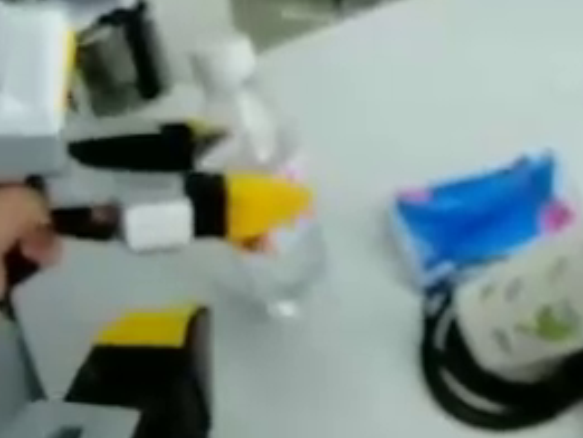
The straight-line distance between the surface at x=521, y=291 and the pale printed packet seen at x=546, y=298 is 0.5 in.
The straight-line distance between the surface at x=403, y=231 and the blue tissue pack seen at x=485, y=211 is 2.4 in.
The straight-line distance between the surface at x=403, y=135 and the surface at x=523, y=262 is 10.7 in.
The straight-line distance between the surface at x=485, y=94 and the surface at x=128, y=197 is 17.0 in.
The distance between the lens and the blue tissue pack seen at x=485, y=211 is 12.3 in.
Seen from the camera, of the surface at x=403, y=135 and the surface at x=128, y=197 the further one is the surface at x=403, y=135.
